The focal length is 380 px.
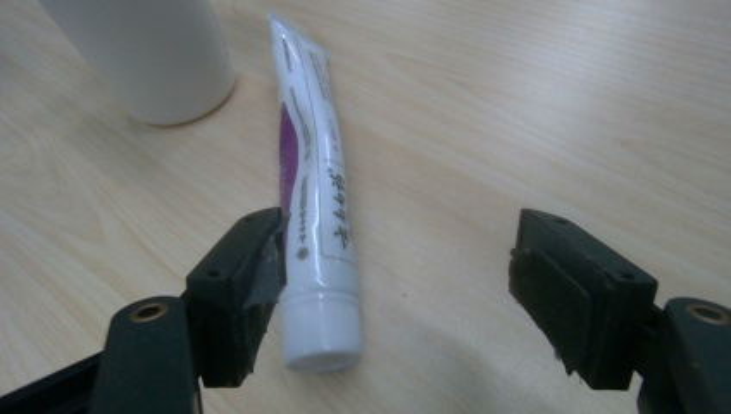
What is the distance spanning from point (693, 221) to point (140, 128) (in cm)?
28.7

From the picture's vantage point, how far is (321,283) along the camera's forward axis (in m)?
0.123

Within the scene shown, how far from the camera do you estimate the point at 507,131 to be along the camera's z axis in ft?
0.651

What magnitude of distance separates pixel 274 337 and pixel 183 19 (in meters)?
0.152

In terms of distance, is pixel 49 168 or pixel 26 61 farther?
pixel 26 61

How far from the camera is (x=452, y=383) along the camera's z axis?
131 mm

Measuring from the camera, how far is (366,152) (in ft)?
0.646

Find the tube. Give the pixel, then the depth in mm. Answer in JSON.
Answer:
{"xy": [312, 192], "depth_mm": 144}

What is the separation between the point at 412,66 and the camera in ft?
0.778

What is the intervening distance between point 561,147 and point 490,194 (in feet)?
0.162

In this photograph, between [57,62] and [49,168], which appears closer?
[49,168]

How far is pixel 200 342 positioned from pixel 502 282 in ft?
0.395

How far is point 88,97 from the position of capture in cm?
24.3

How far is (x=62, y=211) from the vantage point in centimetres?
18.9

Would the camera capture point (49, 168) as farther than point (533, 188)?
Yes

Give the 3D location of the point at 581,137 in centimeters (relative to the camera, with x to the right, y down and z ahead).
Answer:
(11.2, -3.6, 19.3)

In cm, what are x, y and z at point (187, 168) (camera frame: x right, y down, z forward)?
(-9.5, -2.1, 19.9)

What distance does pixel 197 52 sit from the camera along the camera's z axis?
193mm
